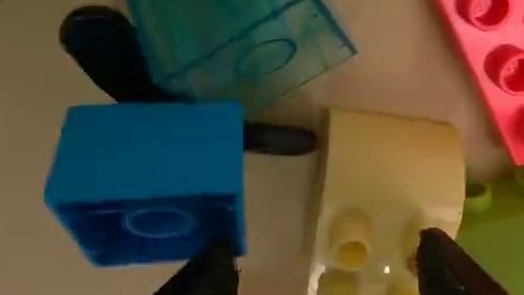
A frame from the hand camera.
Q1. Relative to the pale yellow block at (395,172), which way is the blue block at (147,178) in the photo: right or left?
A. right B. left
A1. B. left

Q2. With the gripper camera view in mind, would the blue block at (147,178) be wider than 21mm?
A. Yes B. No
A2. A. Yes

